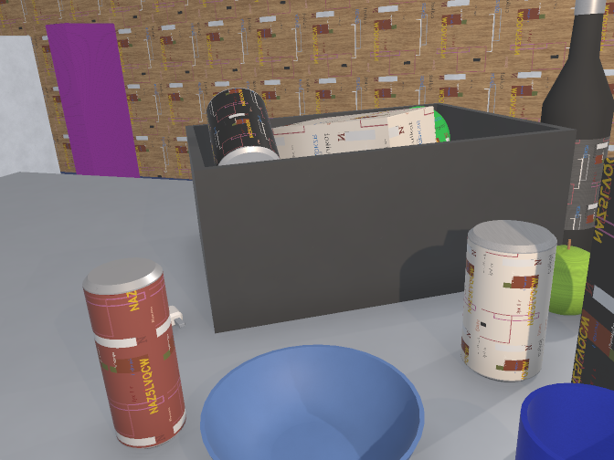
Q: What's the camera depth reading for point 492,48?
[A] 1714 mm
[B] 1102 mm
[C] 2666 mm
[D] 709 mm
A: C
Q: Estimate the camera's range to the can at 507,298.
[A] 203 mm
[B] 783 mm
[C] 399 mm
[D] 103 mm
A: C
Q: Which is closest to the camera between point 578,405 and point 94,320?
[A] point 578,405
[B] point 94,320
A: A
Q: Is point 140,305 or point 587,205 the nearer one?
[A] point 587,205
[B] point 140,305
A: B
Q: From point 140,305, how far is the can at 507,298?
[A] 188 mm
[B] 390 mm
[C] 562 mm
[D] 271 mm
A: D
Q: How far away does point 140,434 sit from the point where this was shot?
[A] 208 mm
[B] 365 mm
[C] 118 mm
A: B
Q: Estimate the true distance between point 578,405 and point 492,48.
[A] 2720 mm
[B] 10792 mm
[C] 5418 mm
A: A
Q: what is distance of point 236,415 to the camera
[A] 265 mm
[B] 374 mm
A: B
